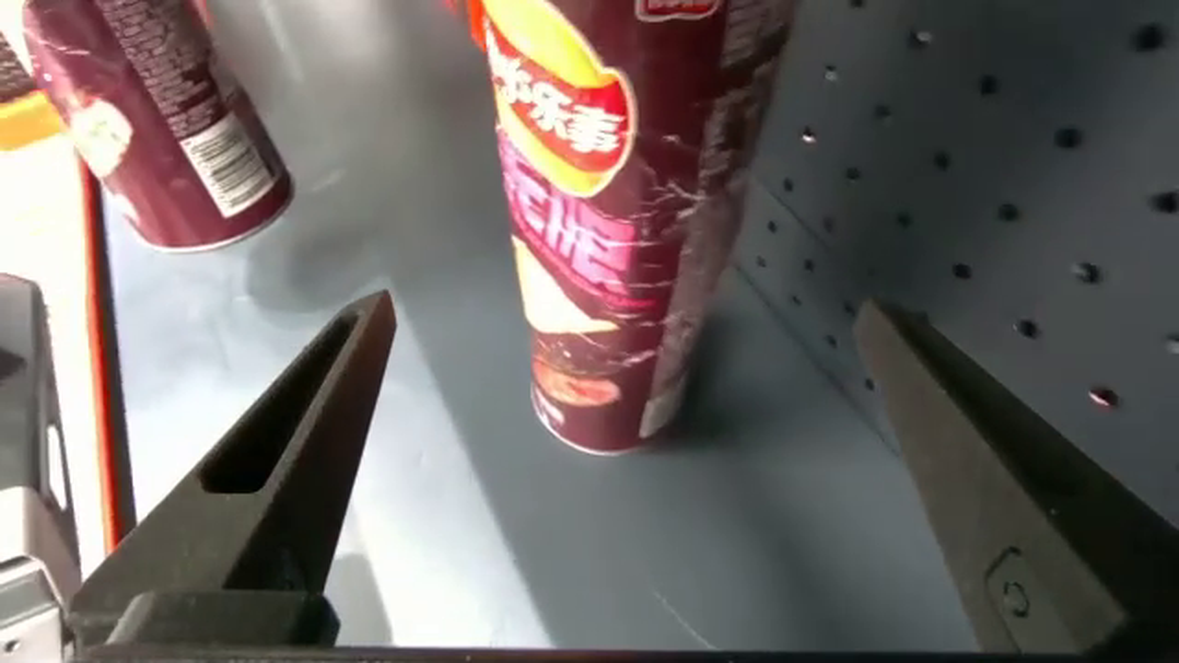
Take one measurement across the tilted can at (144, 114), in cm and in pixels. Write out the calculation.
Physical size ≈ 6.0 cm
Endpoints: (79, 152), (224, 68)
Size in the image = sqrt((224 - 79)^2 + (152 - 68)^2) = 168 px
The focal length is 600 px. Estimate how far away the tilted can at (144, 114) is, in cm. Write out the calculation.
Depth = focal length * physical size / size in the image = 600 * 6.0 / 168 = 21.4 cm
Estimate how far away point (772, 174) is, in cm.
25.0
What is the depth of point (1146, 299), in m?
0.147
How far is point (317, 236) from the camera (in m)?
0.329
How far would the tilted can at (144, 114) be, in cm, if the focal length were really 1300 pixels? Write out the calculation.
Depth = focal length * physical size / size in the image = 1300 * 6.0 / 168 = 46.4 cm
